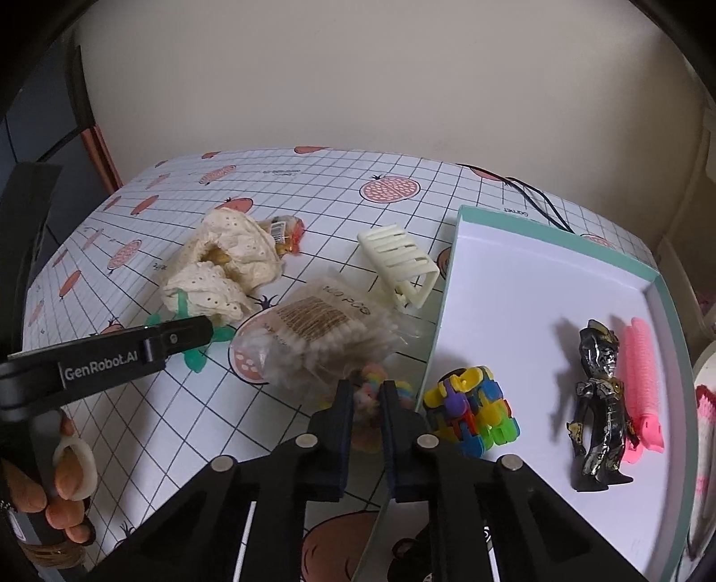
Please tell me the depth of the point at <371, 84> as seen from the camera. Its depth is about 32.9 cm.
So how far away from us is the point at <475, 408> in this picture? Its depth is about 10.9 cm.
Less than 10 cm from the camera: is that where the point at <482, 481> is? Yes.
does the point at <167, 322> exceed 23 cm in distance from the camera No.
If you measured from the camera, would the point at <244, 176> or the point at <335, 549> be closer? Looks like the point at <335, 549>.
